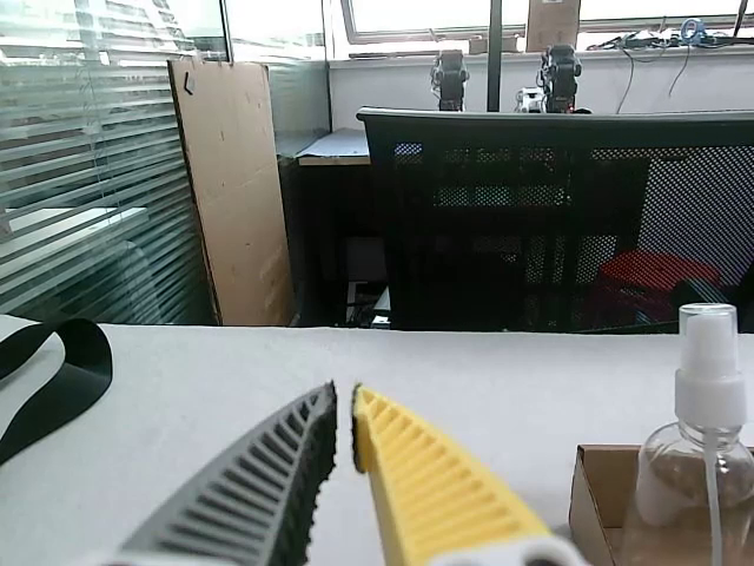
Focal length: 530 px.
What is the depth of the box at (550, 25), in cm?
149.5
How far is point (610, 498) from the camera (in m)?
0.277
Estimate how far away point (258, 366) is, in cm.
41.9
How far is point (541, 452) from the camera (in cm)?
34.1
